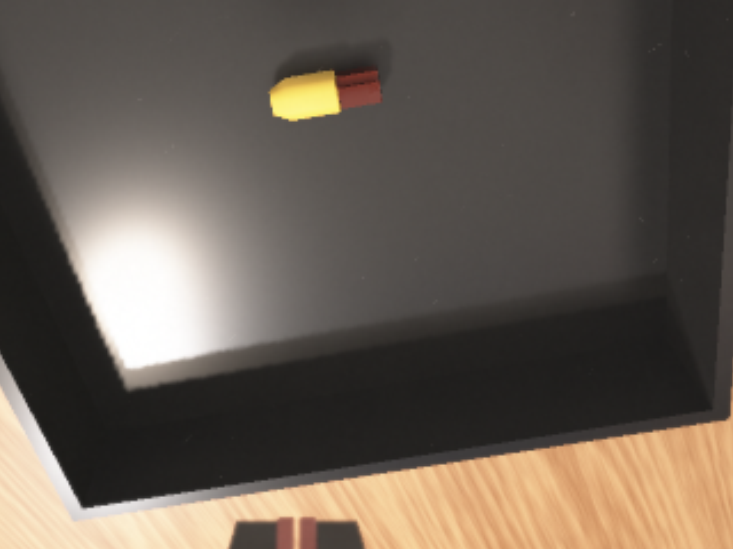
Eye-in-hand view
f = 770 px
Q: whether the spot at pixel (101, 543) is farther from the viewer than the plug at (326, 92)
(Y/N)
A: Y
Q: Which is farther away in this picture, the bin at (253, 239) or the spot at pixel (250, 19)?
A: bin at (253, 239)
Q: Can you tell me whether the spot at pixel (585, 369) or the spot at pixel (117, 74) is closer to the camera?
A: spot at pixel (117, 74)
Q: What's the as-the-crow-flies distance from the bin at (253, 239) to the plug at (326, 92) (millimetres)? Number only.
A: 72
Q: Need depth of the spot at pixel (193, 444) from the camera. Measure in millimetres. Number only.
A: 341
